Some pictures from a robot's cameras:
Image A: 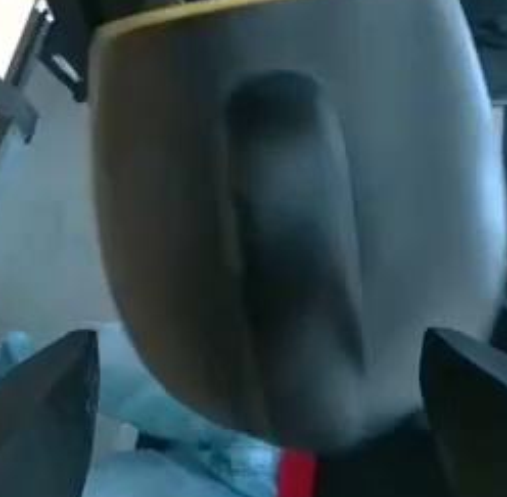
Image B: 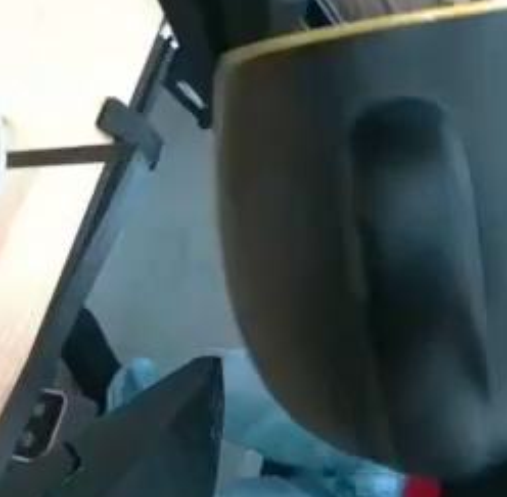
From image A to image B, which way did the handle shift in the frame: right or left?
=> Right.
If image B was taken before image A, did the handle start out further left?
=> No.
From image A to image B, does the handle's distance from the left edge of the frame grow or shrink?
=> Grow.
